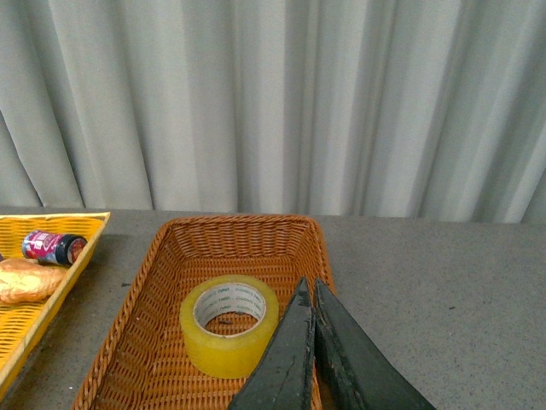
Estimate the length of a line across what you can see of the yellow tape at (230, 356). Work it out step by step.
True size ≈ 11.6 cm
Opposite edges: (229, 275), (229, 377)
Size in the image = 377 - 275 = 102 px
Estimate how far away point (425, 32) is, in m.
0.524
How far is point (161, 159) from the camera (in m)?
0.643
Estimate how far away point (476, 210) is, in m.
0.688
